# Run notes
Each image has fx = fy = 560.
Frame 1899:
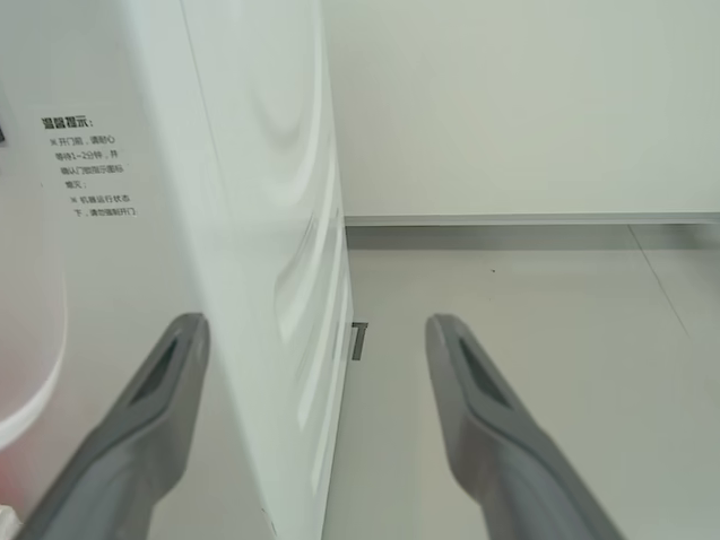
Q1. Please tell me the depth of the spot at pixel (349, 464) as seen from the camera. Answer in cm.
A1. 63.9

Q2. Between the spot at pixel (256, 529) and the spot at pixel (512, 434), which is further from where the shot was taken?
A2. spot at pixel (256, 529)

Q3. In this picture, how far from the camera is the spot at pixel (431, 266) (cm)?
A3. 98.2

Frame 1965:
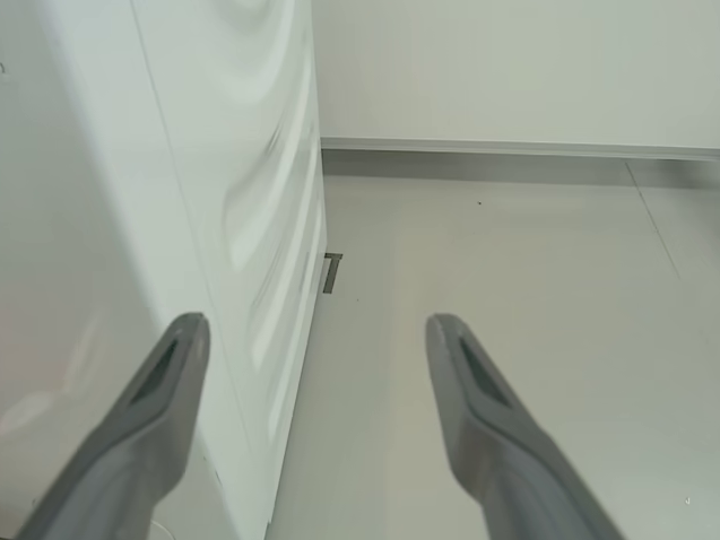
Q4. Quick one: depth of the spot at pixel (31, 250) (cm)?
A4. 21.5

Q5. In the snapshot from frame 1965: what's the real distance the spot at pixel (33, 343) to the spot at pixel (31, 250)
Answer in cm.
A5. 6.4

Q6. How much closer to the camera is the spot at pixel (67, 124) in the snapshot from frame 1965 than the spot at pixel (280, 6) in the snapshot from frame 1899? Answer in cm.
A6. 25.5

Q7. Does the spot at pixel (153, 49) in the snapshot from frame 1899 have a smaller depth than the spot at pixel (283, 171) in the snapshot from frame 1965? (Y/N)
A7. Y

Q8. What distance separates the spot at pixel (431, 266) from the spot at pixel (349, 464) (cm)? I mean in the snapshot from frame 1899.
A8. 43.7

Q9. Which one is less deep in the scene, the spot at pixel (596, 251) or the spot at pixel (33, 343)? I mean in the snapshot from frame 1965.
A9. spot at pixel (33, 343)

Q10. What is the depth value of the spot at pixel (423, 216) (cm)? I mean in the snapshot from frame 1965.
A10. 87.2

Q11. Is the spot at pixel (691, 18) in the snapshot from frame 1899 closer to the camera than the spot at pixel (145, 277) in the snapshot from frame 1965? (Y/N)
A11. N

